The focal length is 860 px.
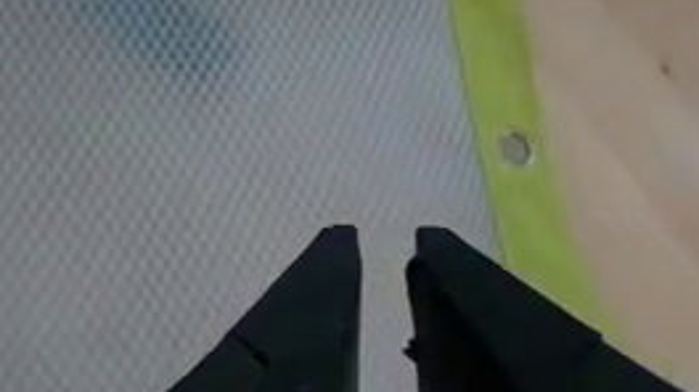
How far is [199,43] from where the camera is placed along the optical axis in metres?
0.268

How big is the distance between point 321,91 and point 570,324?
20.5 centimetres

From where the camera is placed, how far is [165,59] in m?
0.263

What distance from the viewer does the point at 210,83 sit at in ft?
0.870

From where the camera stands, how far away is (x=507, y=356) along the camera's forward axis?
0.239ft

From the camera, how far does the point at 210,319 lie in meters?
0.231

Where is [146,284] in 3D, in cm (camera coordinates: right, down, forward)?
(-5.4, 2.3, 22.9)

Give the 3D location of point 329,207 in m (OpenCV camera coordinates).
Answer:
(-0.006, 0.003, 0.259)

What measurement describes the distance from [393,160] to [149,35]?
3.39 inches

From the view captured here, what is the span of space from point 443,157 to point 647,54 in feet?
0.376

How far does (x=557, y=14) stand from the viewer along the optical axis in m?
0.337

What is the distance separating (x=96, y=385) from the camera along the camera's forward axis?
0.699 feet

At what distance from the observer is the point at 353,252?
0.314 feet

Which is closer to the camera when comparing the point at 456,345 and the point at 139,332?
the point at 456,345

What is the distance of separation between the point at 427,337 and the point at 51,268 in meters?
0.155

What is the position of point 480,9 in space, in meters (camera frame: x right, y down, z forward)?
(0.046, -0.066, 0.302)

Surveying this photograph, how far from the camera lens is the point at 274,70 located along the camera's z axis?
0.275 m

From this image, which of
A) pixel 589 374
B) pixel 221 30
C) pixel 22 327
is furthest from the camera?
pixel 221 30

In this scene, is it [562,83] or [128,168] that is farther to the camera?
[562,83]

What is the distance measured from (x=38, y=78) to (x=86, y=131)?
22 mm

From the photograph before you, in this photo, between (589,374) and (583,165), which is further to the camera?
(583,165)

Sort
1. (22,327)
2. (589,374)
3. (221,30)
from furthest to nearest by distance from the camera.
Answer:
(221,30)
(22,327)
(589,374)
